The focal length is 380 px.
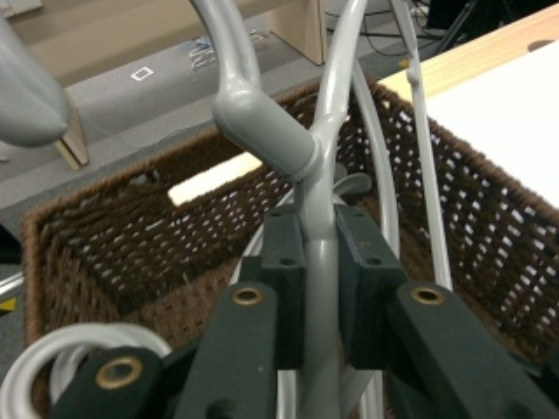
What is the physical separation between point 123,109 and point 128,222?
181.4 cm

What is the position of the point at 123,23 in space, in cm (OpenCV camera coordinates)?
(-55.2, -65.7, 133.4)

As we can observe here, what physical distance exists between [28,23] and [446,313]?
5.013 feet

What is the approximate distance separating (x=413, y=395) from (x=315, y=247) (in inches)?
1.54

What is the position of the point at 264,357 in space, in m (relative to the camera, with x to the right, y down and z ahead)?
(-0.002, 0.022, 0.055)

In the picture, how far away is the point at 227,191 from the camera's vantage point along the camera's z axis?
12.02 inches

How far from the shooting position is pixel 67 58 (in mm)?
1320

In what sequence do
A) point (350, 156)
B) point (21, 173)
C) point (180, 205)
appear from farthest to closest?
1. point (21, 173)
2. point (350, 156)
3. point (180, 205)

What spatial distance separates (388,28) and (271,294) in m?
2.120

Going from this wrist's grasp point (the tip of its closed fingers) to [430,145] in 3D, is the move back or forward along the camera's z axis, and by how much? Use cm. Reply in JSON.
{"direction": "forward", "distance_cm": 12.9}

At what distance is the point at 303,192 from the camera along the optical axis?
0.095 meters

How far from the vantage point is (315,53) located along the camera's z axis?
5.863ft

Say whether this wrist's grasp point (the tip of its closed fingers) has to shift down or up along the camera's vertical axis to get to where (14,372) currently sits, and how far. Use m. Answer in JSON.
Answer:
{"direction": "down", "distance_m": 0.066}

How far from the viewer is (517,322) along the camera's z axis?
0.243 m

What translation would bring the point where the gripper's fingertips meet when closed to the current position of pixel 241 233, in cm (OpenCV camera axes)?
(-4.4, 1.4, 22.7)

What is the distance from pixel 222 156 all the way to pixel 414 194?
0.149 m

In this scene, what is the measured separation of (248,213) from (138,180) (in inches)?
3.91

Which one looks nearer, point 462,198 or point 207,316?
point 462,198

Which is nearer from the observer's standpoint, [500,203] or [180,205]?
[500,203]

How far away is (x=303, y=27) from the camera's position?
1772 mm

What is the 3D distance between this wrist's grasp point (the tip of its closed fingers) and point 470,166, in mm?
153

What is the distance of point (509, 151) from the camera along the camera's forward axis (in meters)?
0.376

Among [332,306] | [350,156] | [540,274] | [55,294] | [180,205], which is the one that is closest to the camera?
[332,306]

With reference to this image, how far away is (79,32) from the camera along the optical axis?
4.216 feet

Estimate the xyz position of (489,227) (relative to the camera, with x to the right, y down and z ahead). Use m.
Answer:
(0.128, 0.011, 0.229)

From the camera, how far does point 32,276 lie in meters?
0.216

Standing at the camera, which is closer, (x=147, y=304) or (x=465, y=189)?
(x=465, y=189)
